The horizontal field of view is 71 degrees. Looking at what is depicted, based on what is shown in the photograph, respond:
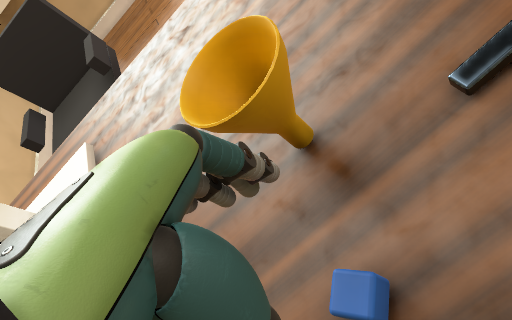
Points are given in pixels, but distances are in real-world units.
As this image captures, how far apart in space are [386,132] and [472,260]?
4.78 inches

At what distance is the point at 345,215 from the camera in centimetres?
30.5

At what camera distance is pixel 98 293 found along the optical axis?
0.07 metres

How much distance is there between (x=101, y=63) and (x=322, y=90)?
4.410 feet

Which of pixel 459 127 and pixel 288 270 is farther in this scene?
pixel 288 270

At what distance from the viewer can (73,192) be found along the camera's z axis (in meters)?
0.10

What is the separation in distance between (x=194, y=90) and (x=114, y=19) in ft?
11.31

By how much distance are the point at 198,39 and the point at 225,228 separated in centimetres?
34.9

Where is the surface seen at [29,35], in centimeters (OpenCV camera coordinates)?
(-100.9, -55.5, 160.8)

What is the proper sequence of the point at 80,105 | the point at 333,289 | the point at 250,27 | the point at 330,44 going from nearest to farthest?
1. the point at 333,289
2. the point at 250,27
3. the point at 330,44
4. the point at 80,105

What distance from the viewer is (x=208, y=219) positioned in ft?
1.33

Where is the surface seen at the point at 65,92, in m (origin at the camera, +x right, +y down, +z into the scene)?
(-0.964, -0.341, 1.826)

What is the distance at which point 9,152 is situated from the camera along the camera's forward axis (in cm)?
263.3

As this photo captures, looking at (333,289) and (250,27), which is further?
(250,27)

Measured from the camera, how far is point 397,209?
28.0 centimetres

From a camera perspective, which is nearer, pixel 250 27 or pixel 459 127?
pixel 459 127

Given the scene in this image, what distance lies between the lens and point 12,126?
112.55 inches

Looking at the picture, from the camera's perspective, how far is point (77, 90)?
177.6cm

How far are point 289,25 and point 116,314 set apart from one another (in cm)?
44.1

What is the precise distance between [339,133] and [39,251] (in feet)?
0.97

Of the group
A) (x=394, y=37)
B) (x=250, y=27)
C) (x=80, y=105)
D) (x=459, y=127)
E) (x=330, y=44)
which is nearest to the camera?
(x=459, y=127)

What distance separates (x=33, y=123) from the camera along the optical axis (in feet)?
5.46

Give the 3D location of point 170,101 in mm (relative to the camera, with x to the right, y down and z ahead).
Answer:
(-134, -92, 567)
